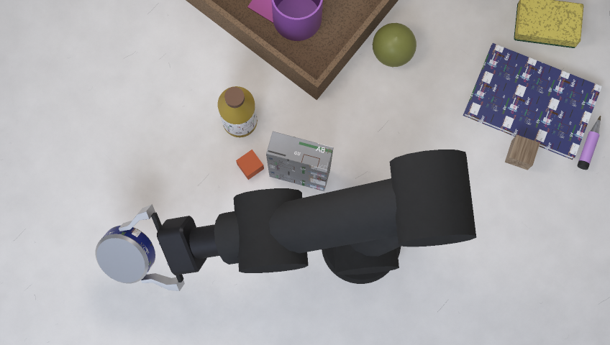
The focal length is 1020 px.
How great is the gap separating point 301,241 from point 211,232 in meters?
0.154

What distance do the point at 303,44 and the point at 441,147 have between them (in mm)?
289

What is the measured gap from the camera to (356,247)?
1.502 m

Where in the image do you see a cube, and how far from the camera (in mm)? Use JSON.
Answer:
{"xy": [249, 164], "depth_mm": 1655}

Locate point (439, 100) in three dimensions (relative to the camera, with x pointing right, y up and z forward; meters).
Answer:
(0.226, 0.120, 1.711)

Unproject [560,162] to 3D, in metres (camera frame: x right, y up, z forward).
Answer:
(0.424, 0.017, 1.691)

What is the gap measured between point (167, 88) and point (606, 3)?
29.99 inches

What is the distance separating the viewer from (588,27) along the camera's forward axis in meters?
1.738

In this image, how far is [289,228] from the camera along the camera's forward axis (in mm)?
1367

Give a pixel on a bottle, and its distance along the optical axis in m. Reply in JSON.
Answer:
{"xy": [237, 111], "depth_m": 1.578}

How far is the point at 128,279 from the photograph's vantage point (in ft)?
4.987

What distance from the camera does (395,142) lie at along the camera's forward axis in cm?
169.7

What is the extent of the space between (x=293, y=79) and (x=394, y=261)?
0.366 metres

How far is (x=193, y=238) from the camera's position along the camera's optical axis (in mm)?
1457

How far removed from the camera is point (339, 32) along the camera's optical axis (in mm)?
1731

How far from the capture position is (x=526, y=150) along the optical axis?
165.4 cm
